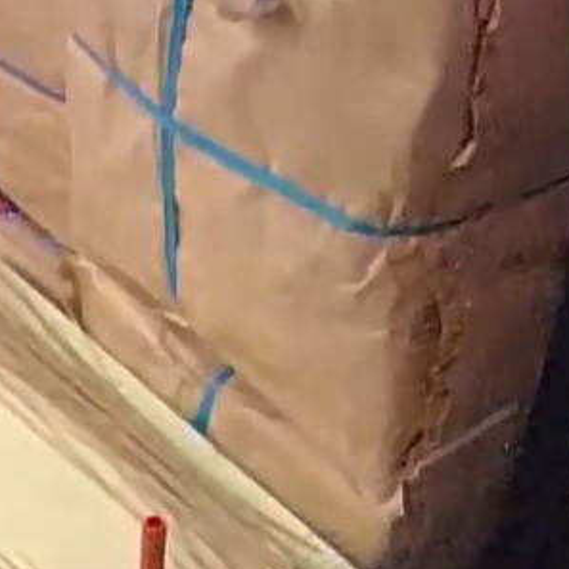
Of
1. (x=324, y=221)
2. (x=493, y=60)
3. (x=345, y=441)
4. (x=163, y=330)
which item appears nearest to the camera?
(x=493, y=60)

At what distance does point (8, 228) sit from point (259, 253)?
1.657ft

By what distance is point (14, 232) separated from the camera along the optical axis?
1.17 metres

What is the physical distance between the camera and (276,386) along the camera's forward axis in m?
0.82

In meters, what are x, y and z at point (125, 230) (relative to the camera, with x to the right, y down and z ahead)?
(-0.124, -0.042, 0.897)

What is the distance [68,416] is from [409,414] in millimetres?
315

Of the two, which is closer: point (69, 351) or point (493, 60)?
point (493, 60)

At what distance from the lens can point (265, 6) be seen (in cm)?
63.5

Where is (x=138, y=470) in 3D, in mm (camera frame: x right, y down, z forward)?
(-113, 144, 892)

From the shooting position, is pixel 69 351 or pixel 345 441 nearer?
pixel 345 441

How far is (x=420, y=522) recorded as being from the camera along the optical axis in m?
0.81

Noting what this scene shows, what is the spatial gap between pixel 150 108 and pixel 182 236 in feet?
0.31

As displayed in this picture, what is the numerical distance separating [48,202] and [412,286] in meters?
0.54

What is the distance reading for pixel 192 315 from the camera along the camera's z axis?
2.781ft

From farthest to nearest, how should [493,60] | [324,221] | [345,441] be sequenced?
[345,441]
[324,221]
[493,60]

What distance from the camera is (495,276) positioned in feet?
2.49

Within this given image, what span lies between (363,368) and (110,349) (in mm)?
311

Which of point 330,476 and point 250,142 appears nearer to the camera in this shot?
point 250,142

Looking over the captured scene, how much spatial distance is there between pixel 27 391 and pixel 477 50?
1.716 ft

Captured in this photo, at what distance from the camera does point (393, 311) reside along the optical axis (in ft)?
2.28

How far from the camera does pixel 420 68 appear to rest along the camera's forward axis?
2.005 feet

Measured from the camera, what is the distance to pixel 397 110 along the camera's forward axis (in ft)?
2.07

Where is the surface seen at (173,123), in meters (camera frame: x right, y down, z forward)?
(-0.074, -0.107, 0.763)
